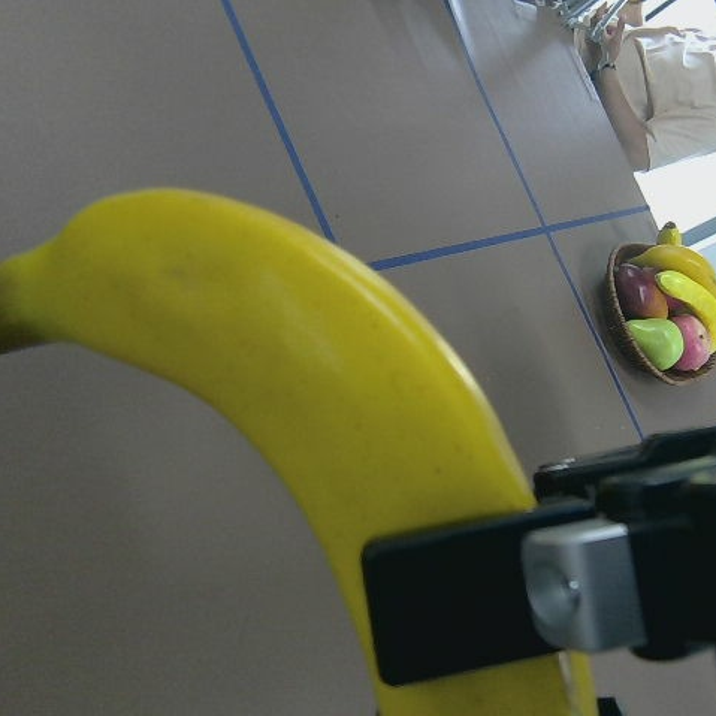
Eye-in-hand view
[request] Planning a pinch grasp: is the green pear narrower than the 90mm finger gap?
[reply] yes
[request] How far away from the viewer does the green pear sit?
[reply] approximately 969mm
[request] Depth to the basket, please.
[reply] approximately 1047mm
